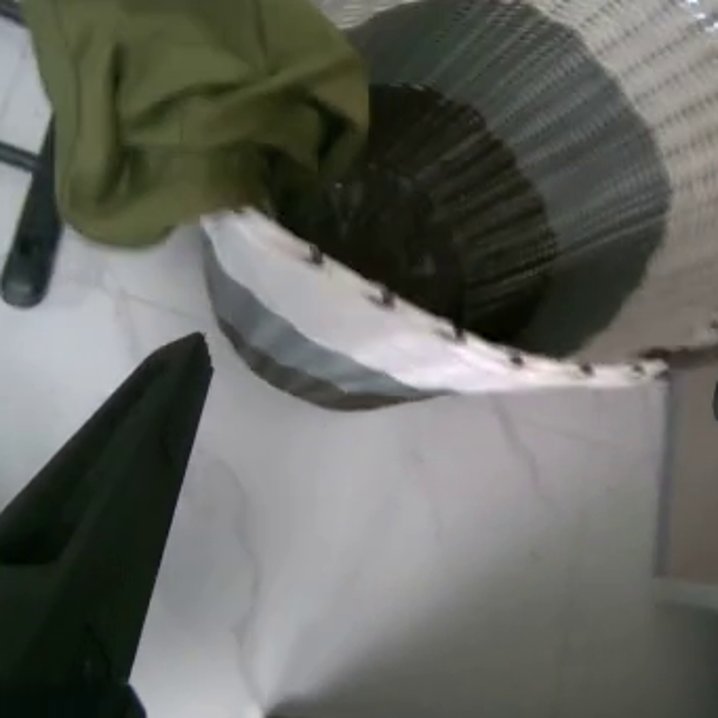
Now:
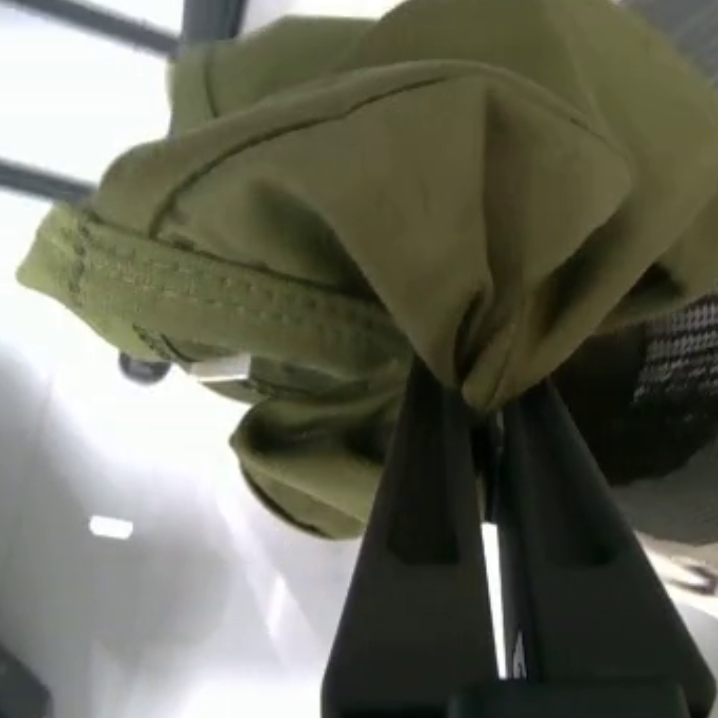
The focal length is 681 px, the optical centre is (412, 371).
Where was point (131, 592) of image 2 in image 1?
[1, 490]
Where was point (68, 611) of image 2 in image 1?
out of view
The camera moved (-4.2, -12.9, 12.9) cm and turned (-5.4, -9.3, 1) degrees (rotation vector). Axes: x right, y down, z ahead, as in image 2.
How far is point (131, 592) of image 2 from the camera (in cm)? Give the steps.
Same point in image 1: (1, 490)
Lens distortion: small
Corrected for the turn = (1, 490) rotated by (5.4, 9.3, -1) degrees = (145, 424)
Disparity in y = 424 − 592 = -168 px
Pixels from centre = 424 − 371 = 53 px
Depth = (focal length × move down − pixels from centre × move ahead) ÷ disparity = (681 × (-12.9) − 53 × 12.9) ÷ (-168) = (-8784.9 − 683.7) ÷ (-168) = -9468.6 ÷ (-168) = 56.4 cm
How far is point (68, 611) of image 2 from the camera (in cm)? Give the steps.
Same point in image 1: out of view, so can't triangulate
Depth by eye ≈ 54.1 cm
